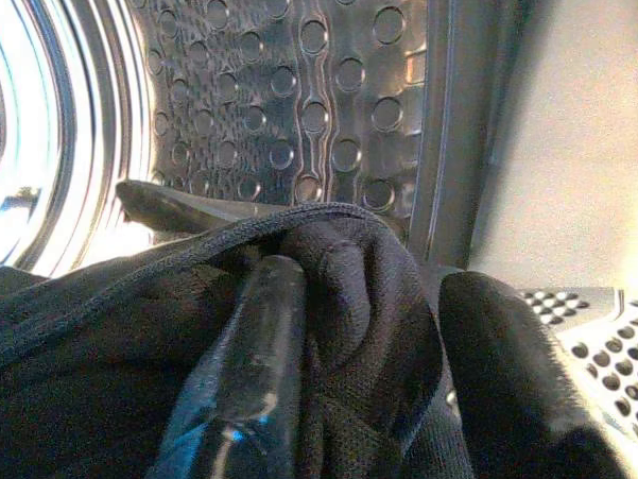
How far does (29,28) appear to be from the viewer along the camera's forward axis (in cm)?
39.3

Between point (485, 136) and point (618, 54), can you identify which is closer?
point (618, 54)

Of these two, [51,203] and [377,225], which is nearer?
[377,225]

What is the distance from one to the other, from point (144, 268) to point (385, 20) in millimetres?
200

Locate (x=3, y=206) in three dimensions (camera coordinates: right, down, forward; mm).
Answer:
(-303, -32, 425)

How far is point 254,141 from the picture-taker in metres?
0.324

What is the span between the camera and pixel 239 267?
0.336 feet

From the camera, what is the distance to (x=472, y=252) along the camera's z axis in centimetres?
17.2

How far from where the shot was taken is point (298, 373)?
0.069m

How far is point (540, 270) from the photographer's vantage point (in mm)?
154

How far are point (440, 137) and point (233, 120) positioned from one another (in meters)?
0.183

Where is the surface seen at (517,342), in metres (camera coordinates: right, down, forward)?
(0.030, 0.016, 0.065)

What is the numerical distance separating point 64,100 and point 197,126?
0.150 metres

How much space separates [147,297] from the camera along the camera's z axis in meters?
0.102

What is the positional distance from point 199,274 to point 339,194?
7.21 inches

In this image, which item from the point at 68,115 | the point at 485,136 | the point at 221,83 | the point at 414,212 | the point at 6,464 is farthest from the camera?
the point at 68,115

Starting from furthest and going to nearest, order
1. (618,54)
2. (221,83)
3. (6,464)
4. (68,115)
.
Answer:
(68,115) → (221,83) → (618,54) → (6,464)

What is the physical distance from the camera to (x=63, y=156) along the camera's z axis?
1.419ft

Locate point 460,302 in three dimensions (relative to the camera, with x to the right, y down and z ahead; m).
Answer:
(0.027, 0.012, 0.082)

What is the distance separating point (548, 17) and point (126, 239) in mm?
407

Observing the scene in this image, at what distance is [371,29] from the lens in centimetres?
24.3

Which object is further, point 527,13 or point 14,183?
point 14,183
